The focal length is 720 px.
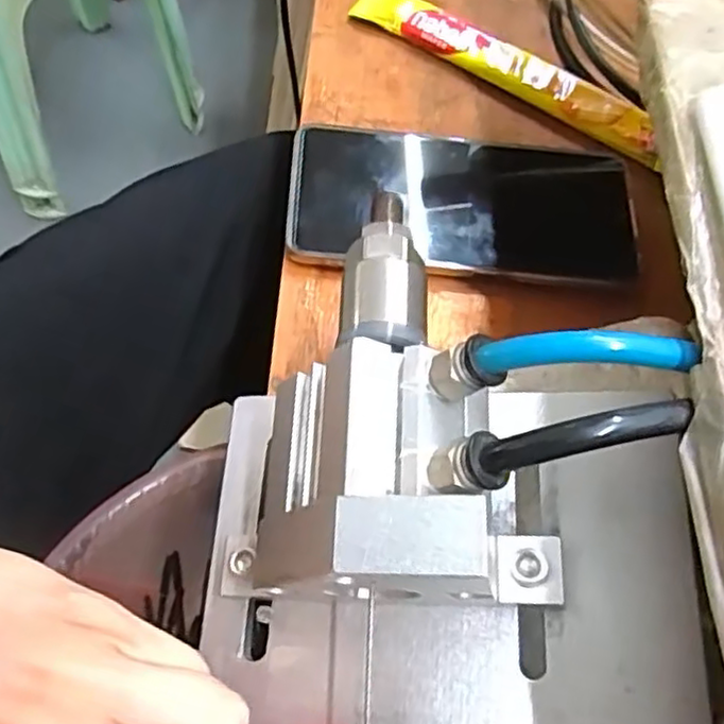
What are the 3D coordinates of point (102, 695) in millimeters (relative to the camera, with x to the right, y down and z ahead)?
(-62, 80, 171)

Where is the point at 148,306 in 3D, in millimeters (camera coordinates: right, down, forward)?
(-124, -32, 416)

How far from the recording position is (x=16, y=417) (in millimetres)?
402

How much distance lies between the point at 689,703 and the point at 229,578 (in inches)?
5.57

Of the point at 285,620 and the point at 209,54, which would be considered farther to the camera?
the point at 209,54

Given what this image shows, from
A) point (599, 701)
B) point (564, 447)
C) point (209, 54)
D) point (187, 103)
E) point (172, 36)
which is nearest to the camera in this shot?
point (564, 447)

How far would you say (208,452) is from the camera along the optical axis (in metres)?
0.413

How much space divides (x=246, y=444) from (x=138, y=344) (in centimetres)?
16.8

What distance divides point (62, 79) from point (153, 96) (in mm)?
187

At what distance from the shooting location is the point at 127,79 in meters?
1.455

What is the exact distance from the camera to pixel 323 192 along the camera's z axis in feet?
1.084

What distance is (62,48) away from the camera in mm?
1438

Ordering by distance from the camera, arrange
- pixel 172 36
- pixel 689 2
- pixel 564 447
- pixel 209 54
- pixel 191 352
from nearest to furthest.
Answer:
1. pixel 564 447
2. pixel 689 2
3. pixel 191 352
4. pixel 172 36
5. pixel 209 54

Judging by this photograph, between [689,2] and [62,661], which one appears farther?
[689,2]

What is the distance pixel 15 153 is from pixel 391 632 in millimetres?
1079

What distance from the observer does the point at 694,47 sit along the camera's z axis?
0.706ft

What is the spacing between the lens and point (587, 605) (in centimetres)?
22.1

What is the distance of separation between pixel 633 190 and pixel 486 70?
0.101 m

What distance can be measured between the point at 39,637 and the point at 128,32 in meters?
1.475

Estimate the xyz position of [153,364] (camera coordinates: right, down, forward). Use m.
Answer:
(-0.118, 0.002, 0.406)

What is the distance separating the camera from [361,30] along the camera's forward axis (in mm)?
393

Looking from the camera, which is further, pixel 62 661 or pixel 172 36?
pixel 172 36

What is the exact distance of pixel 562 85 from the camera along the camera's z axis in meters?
0.378
